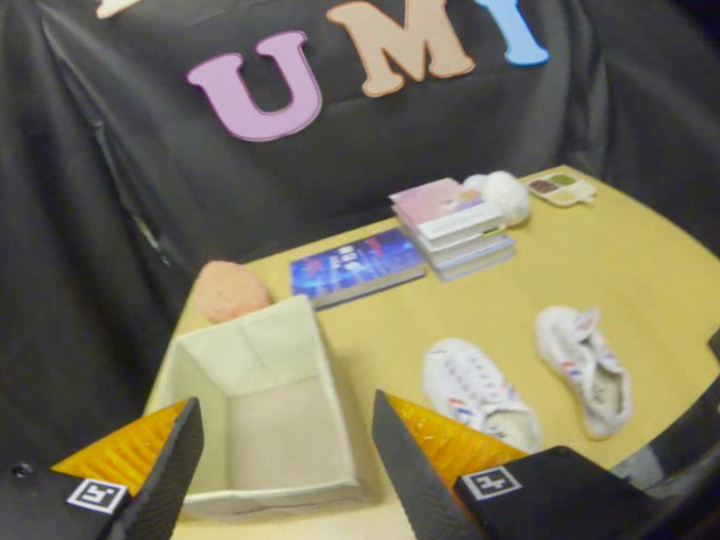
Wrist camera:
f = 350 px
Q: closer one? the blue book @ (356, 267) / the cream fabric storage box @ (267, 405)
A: The cream fabric storage box.
